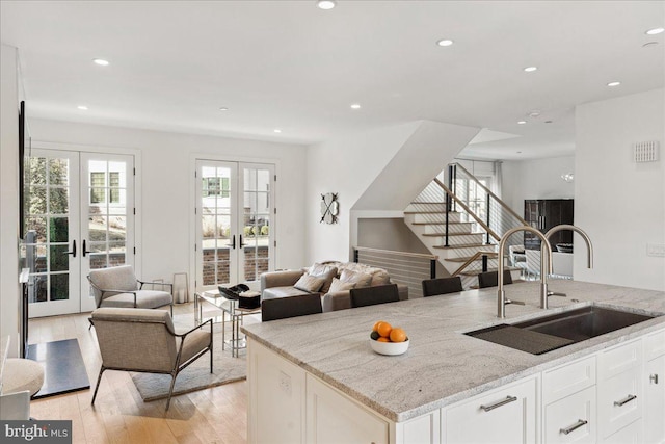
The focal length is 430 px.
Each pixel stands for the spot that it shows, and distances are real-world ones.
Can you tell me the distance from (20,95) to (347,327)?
12.9ft

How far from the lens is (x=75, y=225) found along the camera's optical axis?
19.6ft

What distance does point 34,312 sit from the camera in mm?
5723

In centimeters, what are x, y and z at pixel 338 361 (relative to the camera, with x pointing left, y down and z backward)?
(-2, 56, -171)

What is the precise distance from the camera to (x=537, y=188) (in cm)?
1033

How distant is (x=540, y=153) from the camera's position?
30.1ft

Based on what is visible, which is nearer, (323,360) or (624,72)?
(323,360)

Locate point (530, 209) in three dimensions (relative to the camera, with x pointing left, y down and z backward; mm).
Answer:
(-4688, -295, -10109)

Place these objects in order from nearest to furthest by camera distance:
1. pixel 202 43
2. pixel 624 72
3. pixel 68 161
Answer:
pixel 202 43
pixel 624 72
pixel 68 161

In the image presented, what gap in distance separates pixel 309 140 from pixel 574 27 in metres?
4.93

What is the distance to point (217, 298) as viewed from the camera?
192 inches

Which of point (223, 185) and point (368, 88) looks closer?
point (368, 88)

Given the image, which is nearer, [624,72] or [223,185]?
[624,72]

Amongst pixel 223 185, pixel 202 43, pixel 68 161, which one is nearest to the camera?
pixel 202 43

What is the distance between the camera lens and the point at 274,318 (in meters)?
2.39

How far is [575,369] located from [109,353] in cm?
306

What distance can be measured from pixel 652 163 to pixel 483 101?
67.7 inches

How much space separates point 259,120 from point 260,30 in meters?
2.84

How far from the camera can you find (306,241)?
7918mm

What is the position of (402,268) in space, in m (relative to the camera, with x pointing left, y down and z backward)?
(-1.09, 0.73, -6.63)

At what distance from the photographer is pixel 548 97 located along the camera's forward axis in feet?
14.6

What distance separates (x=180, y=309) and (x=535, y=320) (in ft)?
17.1

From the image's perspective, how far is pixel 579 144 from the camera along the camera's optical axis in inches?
187
